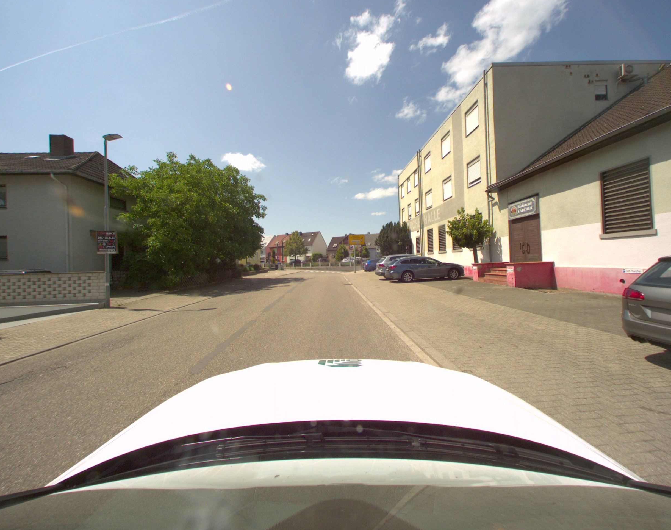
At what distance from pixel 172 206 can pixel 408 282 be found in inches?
551

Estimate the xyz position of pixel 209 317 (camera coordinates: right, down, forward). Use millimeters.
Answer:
(-3654, 1502, 7782)

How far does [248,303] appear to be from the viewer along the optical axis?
1000 cm

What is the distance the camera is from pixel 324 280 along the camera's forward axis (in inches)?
794

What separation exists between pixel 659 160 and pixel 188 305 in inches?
632

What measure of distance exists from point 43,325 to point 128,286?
8.91 metres

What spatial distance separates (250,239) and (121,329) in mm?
15340

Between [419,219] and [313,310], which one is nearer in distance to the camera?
[313,310]

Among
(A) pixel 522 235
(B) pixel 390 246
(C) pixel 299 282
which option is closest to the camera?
(A) pixel 522 235

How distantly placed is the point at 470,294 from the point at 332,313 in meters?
5.55

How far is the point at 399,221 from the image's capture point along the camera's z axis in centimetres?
3249

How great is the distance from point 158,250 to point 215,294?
408 cm

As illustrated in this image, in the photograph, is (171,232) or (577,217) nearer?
(577,217)

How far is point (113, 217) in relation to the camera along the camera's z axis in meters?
17.3

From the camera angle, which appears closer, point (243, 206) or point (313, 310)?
point (313, 310)

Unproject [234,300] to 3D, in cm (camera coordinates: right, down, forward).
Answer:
(-423, 145, 1119)

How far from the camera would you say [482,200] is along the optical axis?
50.7ft

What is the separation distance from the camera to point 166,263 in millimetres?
15227

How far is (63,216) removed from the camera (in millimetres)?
14486

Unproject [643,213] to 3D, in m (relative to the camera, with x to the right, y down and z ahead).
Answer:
(8.91, -1.46, 7.65)

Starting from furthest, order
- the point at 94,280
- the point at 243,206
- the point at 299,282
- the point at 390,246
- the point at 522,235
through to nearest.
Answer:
the point at 390,246 > the point at 243,206 > the point at 299,282 > the point at 522,235 > the point at 94,280

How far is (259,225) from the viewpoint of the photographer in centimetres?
2241

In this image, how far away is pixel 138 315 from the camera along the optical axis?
900 cm
